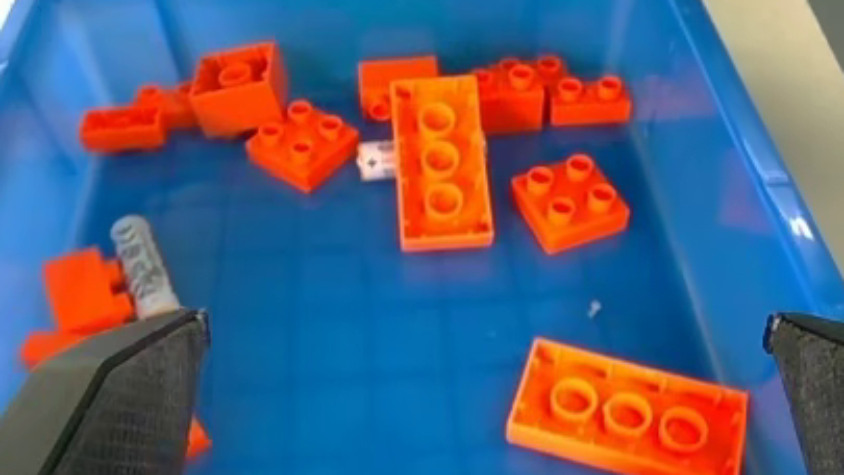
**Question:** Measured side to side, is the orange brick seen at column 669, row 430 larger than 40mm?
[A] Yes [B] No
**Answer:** B

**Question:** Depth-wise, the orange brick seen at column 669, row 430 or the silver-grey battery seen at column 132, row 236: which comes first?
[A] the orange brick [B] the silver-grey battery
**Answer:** A

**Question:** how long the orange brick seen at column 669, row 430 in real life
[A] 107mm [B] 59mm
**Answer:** B

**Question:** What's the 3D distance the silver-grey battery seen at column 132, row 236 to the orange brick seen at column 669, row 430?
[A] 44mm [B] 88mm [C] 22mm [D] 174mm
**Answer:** D

